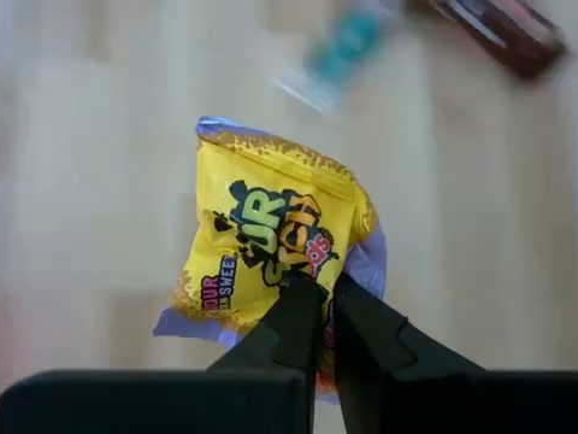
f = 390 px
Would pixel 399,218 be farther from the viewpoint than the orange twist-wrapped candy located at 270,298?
not in this picture
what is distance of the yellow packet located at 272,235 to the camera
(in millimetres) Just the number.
103
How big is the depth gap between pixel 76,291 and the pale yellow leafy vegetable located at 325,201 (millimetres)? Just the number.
no pale yellow leafy vegetable in view
